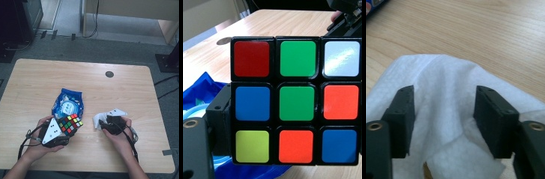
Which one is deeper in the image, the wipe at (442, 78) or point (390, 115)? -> the wipe at (442, 78)
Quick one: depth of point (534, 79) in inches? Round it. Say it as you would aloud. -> five inches
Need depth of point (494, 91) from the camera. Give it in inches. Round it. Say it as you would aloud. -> four inches
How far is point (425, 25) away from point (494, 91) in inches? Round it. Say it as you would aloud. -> four inches
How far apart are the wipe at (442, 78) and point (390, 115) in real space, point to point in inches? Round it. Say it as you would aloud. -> two inches
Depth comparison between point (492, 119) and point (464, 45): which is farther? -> point (464, 45)
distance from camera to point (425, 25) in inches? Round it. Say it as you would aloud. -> six inches
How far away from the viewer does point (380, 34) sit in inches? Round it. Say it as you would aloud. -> six inches
